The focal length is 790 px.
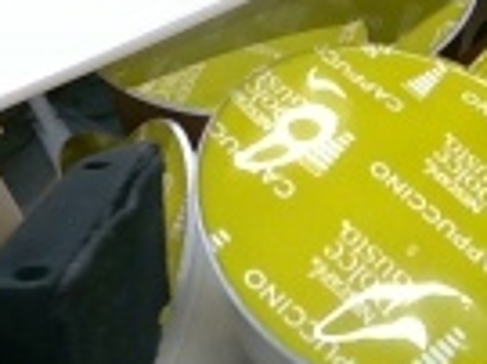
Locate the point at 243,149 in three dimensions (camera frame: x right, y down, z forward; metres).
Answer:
(0.000, -0.004, 0.097)

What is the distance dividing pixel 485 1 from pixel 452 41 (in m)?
0.016

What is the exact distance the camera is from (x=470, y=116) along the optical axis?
95 mm

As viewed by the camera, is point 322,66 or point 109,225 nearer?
point 109,225

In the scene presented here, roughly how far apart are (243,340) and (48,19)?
67 millimetres

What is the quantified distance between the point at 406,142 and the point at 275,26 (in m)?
0.052

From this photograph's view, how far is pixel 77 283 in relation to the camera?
2.70 inches

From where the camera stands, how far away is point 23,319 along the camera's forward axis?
6.7 centimetres

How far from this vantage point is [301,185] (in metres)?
0.094

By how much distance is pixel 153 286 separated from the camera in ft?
0.290

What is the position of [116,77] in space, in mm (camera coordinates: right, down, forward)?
(-20, -17, 129)

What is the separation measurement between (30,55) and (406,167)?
6.2 cm

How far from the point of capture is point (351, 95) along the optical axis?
0.098m

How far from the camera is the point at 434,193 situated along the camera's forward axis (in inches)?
3.64

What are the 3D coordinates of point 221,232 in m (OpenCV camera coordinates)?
(-0.002, 0.005, 0.086)

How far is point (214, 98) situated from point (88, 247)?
0.059 meters

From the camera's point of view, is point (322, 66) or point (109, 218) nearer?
point (109, 218)

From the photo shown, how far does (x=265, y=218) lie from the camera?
0.093 m

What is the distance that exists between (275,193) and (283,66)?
0.058 feet

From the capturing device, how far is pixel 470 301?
3.41 inches
